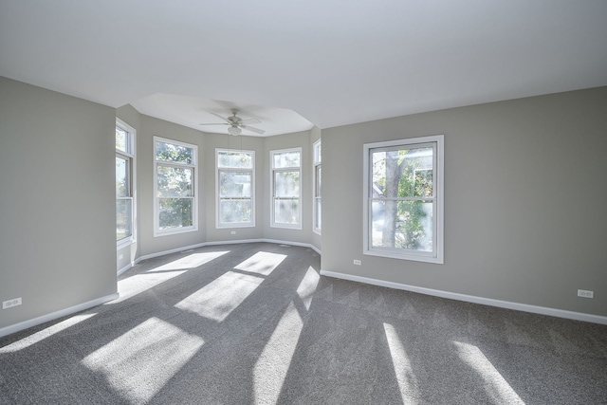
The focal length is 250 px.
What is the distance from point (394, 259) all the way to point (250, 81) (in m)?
3.04

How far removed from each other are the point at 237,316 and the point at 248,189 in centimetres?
438

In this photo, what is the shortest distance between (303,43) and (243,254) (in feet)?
14.6

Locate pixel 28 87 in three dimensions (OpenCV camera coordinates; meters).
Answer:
(-2.80, -1.17, 2.50)

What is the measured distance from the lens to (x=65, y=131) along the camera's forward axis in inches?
109

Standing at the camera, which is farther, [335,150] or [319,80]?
[335,150]

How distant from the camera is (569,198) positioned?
274 cm

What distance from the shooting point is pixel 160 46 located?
6.40 feet

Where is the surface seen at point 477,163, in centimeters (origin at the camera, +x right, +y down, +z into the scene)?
(222, -50, 313)

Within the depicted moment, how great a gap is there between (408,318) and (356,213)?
167cm

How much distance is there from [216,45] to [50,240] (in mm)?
2754

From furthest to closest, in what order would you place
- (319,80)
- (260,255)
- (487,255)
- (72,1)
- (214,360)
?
(260,255), (487,255), (319,80), (214,360), (72,1)

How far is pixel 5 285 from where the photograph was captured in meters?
2.40

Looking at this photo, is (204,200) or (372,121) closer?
(372,121)

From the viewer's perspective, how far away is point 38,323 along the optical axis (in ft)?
8.46

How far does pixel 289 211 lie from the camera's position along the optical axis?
657cm

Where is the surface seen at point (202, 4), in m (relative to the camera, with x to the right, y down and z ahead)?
(-0.62, -1.22, 1.51)

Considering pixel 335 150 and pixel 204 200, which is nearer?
pixel 335 150

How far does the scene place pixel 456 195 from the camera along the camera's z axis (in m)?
3.25

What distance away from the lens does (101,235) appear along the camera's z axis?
10.2 feet

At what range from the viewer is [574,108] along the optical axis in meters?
2.70

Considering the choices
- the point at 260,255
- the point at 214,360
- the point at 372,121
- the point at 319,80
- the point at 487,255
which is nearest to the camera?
the point at 214,360

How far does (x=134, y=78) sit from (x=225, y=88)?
34.3 inches
